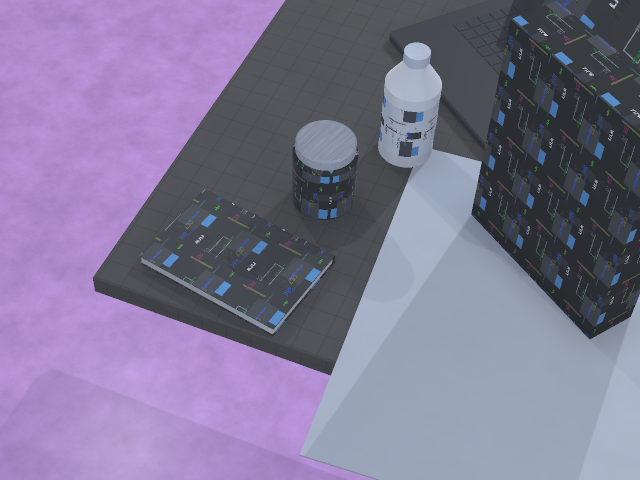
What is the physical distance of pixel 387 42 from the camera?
5.003 feet

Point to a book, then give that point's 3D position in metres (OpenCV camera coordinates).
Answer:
(238, 261), at (-0.089, 0.023, 1.254)

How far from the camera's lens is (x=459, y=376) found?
3.870 feet

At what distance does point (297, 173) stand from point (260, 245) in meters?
0.09

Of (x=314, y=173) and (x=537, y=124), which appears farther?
(x=314, y=173)

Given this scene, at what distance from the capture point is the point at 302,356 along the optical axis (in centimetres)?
120.3

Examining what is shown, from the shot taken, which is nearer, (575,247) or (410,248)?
(575,247)

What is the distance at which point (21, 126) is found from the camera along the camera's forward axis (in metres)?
2.37

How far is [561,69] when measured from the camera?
1.07 meters

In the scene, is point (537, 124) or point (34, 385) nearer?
point (537, 124)

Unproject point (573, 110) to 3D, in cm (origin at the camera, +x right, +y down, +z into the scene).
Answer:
(23.9, -12.2, 108.2)

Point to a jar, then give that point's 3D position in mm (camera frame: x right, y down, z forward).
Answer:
(324, 170), at (5, -76, 1250)

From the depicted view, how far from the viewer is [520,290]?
1256 millimetres

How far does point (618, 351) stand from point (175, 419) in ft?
3.05

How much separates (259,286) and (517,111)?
32.8 cm

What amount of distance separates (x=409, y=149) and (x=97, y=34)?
1.41m

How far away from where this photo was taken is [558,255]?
1202 mm

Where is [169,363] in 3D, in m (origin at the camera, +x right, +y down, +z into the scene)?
(-0.262, 0.215, 2.001)

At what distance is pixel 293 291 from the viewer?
123.0cm
